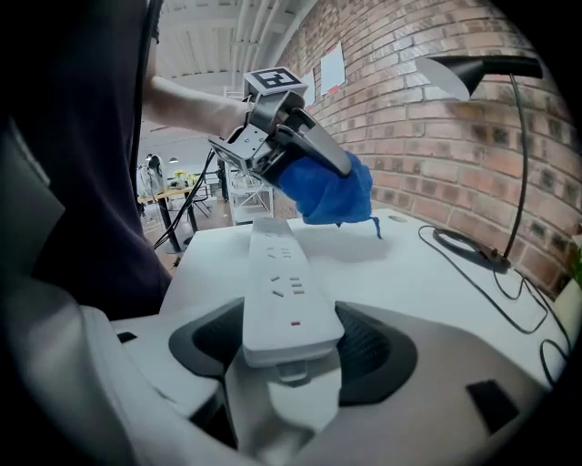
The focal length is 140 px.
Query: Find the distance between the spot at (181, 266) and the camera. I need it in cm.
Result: about 15.4cm
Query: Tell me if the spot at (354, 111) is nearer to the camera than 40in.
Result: yep
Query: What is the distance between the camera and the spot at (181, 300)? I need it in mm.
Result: about 107mm
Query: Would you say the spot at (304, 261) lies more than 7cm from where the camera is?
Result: yep
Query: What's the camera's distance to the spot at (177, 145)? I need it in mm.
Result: about 2901mm
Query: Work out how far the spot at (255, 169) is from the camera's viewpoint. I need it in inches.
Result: about 6.9in
